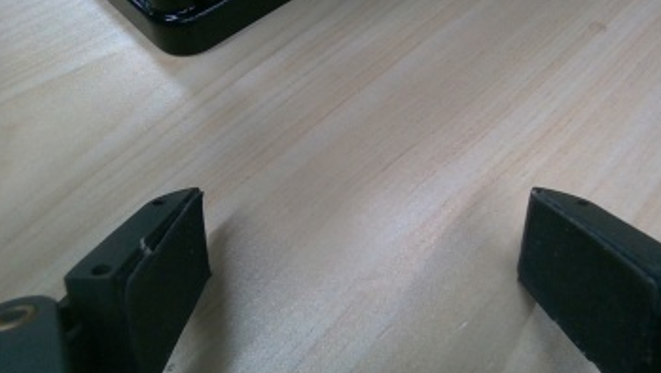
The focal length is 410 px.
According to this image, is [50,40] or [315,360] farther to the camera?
[50,40]

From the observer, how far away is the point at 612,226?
0.231ft

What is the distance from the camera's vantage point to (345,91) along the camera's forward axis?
132 mm

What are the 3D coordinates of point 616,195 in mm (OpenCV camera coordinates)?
(80, 3, 115)

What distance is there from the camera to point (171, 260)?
0.242 ft

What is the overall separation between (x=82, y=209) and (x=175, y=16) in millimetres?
65

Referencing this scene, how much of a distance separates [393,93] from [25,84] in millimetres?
119

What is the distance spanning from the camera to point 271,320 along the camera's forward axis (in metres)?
0.098

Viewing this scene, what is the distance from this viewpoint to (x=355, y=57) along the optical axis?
0.139m

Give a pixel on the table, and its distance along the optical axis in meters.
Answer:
[415,101], 0.130 meters

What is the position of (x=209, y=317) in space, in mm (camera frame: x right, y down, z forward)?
(-29, 31, 98)

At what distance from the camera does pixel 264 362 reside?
9.3 centimetres

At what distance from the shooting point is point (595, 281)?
0.068 metres

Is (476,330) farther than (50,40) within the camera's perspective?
No

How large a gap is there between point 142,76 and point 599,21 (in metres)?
0.162

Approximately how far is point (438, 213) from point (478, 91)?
1.84 inches

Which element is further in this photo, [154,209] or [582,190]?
[582,190]

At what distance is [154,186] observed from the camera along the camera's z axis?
0.375 feet
